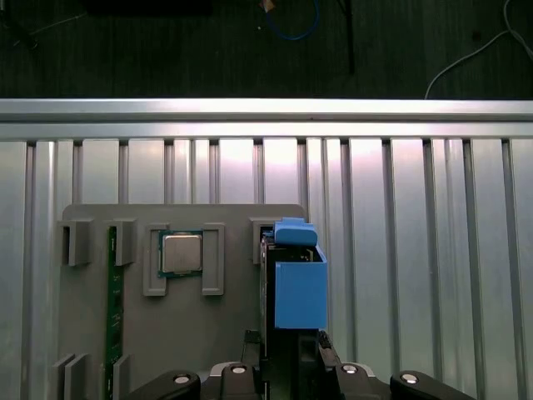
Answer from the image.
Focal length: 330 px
**Could you tell me the width of the small silver chip, in cm? Roughly is fine.**
3 centimeters

**how far away is the small silver chip from the camera in this shot
(in cm) Roughly is fine.**
27 centimeters

